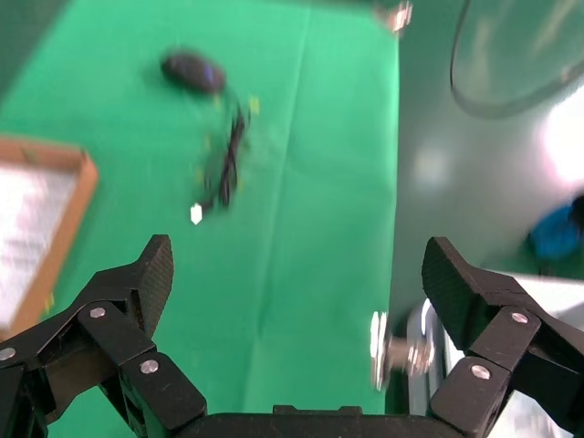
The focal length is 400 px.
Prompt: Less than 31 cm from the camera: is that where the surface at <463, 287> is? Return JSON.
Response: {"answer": true}

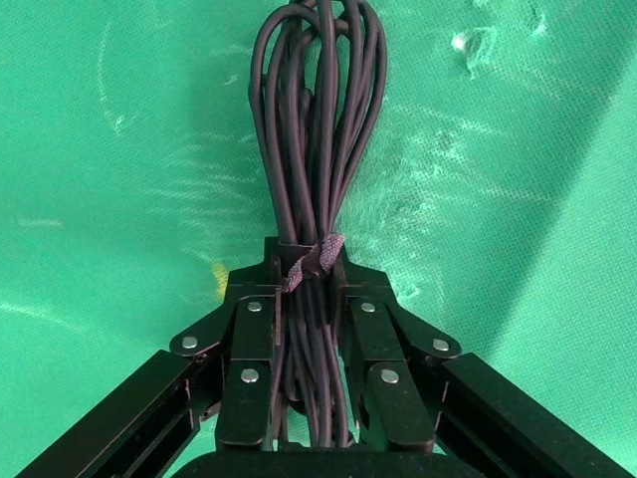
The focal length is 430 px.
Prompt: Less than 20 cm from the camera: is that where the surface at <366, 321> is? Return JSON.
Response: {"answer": true}

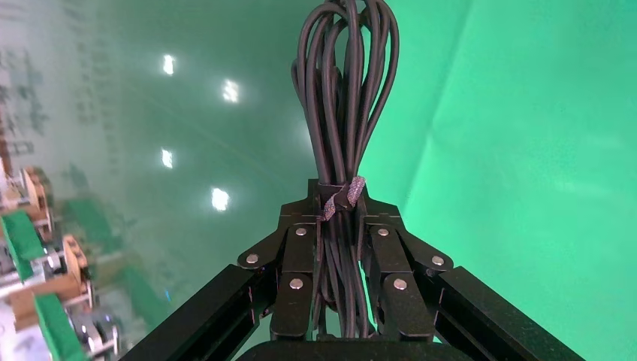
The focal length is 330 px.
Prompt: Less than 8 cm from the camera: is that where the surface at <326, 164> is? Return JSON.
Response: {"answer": false}

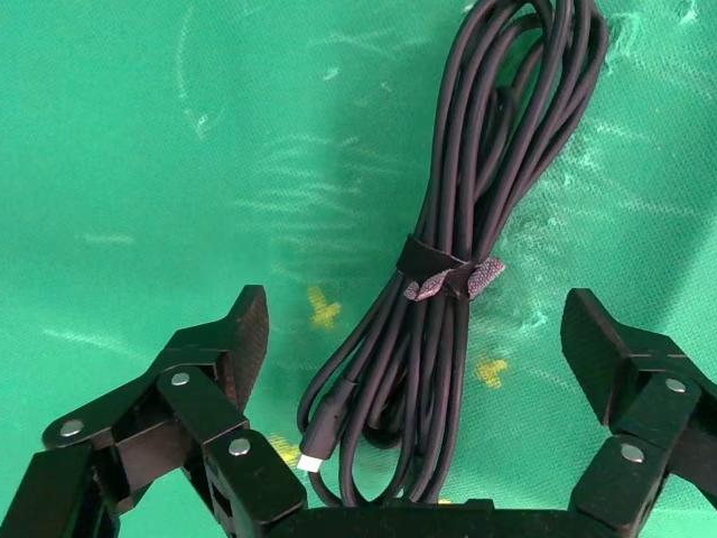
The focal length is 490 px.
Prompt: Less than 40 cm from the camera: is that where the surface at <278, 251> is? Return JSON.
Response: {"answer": true}

